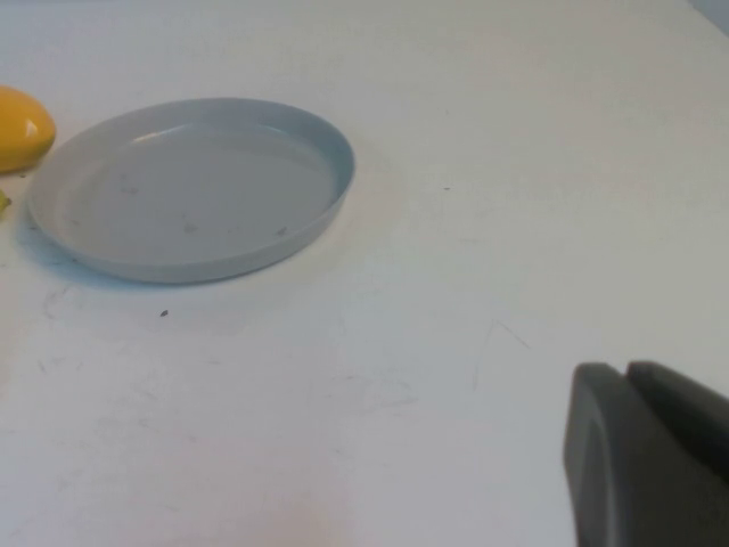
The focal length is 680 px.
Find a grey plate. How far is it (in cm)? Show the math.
Position in the image: (188, 189)
Opposite edges: (29, 210), (353, 174)
Size in pixels = √((353 − 29)² + (210 − 174)²) = 326 px
Real size ≈ 18.9 cm
Distance from the camera = focal length × real size / size in pixels = 680 × 18.9 / 326 = 39.4 cm
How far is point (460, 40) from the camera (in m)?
0.625
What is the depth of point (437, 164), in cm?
45.7
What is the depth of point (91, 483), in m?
0.268
